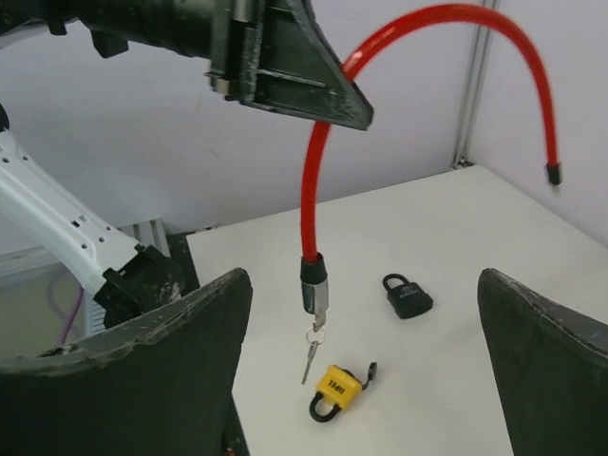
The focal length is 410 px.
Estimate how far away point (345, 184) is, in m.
0.958
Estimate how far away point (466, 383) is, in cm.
52.8
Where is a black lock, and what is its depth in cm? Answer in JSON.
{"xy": [410, 301], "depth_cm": 60.7}
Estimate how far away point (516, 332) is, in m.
0.110
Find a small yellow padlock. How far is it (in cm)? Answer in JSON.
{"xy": [340, 387], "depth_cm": 49.5}
